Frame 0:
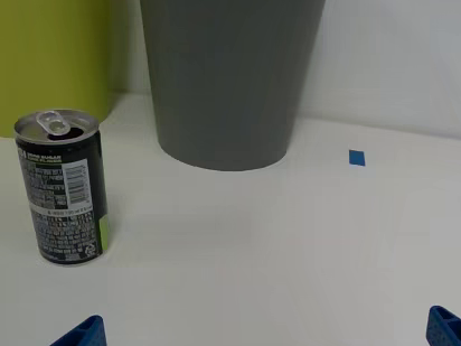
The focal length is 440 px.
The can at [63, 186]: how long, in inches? About 4.3 inches
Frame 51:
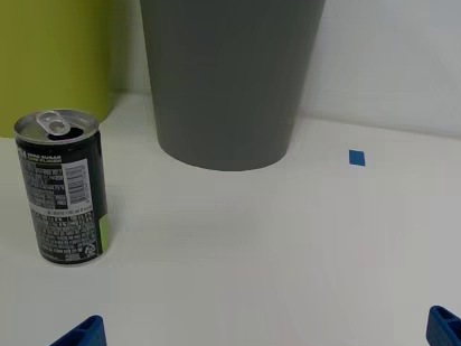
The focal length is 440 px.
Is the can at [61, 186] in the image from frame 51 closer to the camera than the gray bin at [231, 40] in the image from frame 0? Yes
